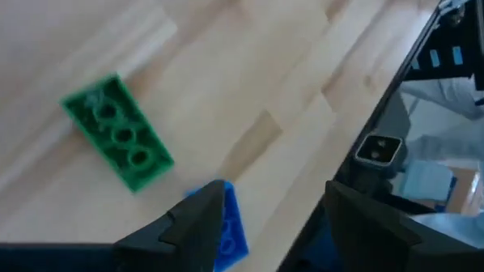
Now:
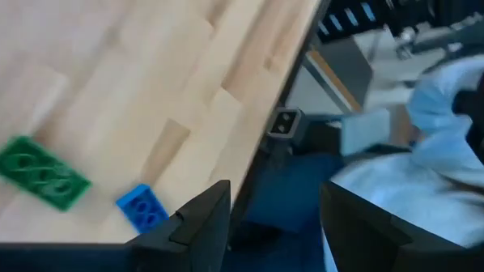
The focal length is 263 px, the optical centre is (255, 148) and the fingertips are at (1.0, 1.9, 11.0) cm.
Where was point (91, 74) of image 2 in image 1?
[202, 31]
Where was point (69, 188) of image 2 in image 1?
[146, 161]
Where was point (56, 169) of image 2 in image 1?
[138, 132]
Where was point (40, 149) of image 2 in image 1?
[130, 99]
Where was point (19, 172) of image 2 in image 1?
[100, 122]
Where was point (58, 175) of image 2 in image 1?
[139, 140]
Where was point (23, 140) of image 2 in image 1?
[117, 81]
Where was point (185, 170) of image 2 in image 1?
[266, 176]
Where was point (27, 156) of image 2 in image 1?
[115, 105]
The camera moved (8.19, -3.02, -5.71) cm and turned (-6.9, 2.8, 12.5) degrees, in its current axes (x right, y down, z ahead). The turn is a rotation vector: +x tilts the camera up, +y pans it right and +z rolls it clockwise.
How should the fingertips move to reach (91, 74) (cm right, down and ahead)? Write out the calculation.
Same point in image 1: (202, 31)
Lens distortion: small
Without the rotation = (202, 31) rotated by (6.9, -2.8, -12.5) degrees = (155, 6)
Parallax in y = 6 - 74 = -68 px
Pixels from centre = 6 - 148 = -142 px
Depth = (focal length × move down - pixels from centre × move ahead) / parallax = (263 × (-3.02) - (-142) × (-5.71)) / (-68) = (-794.26 - 810.82) / (-68) = -1605.08 / (-68) = 23.6 cm
Right of the camera ≈ -14.9 cm
Down from the camera ≈ -6.7 cm
Offset = (right, down, depth) - fingertips = (-14.9, -6.7, 23.6) - (1.0, 1.9, 11.0) = (-15.9, -8.6, 12.6) cm
If I closed now, would that point be between the fingertips? no
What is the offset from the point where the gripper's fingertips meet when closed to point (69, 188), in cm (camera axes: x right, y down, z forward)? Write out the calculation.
Same point in image 1: (146, 161)
Lens distortion: small
Without the rotation = (146, 161) rotated by (6.9, -2.8, -12.5) degrees = (133, 155)
Parallax in x = 133 - 69 = 64 px
Pixels from centre = 133 - 255 = -122 px
Depth = (focal length × move right - pixels from centre × move ahead) / parallax = (263 × 8.19 - (-122) × (-5.71)) / 64 = (2153.97 - 696.62) / 64 = 1457.35 / 64 = 22.8 cm
Right of the camera ≈ -16.4 cm
Down from the camera ≈ 3.5 cm
Offset = (right, down, depth) - fingertips = (-16.4, 3.5, 22.8) - (1.0, 1.9, 11.0) = (-17.4, 1.6, 11.8) cm
If I closed now, would that point be between the fingertips? no
